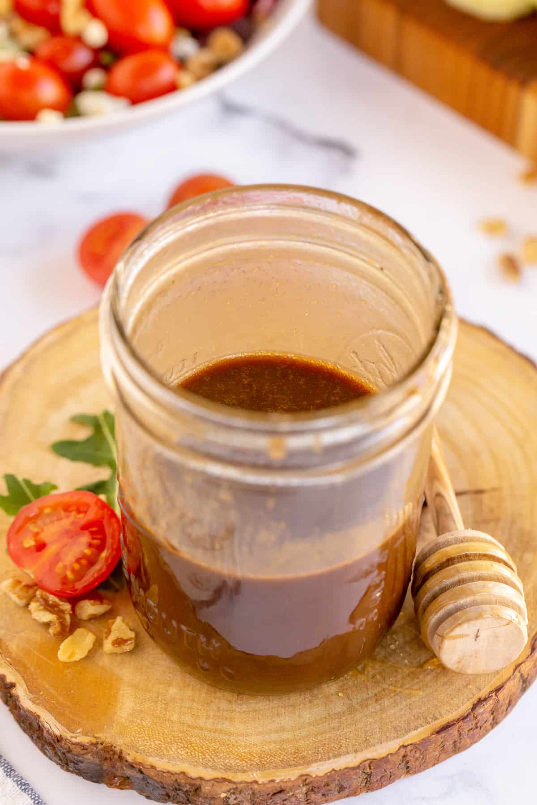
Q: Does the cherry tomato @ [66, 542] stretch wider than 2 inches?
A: nope
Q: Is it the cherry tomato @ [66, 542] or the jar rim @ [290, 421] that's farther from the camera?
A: the cherry tomato
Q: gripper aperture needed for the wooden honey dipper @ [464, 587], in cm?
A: 2.8 centimeters
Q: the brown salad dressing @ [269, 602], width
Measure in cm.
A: 7.6 centimeters
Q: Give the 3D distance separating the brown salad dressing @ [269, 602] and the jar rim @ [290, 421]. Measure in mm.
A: 62 millimeters
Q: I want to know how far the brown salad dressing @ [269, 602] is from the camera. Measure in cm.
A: 38.1 centimeters
